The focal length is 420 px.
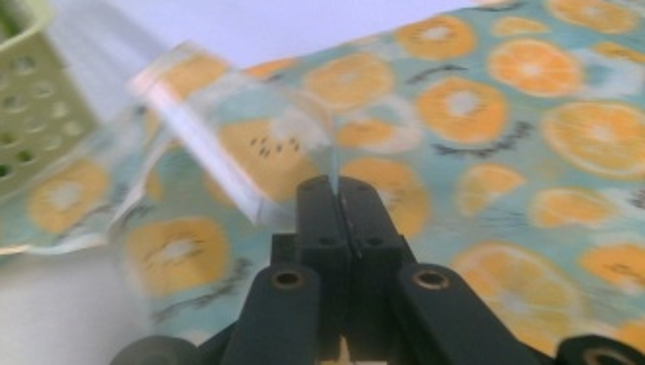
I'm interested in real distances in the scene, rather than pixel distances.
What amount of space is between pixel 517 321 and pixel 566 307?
0.019 meters

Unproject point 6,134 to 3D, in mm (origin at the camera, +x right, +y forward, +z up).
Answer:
(-169, 213, 26)

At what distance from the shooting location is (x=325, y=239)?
0.082m

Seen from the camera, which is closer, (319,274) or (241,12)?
(319,274)

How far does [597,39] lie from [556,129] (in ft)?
0.265

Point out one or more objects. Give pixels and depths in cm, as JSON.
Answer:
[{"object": "bag", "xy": [204, 136], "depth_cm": 15.4}]

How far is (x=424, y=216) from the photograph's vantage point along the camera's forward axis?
19.7 centimetres

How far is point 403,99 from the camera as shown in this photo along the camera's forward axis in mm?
238

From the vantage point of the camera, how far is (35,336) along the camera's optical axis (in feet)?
0.606

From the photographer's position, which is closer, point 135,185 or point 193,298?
point 193,298

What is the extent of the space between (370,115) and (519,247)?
100 millimetres

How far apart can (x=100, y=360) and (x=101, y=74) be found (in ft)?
0.702

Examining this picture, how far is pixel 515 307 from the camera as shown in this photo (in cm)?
17.0

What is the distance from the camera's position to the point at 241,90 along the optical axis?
0.546 feet

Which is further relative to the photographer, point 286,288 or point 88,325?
point 88,325

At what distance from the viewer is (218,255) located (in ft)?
0.624

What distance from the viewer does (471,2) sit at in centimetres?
30.5

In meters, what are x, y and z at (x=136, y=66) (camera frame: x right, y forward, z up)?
(-0.137, 0.303, 0.086)
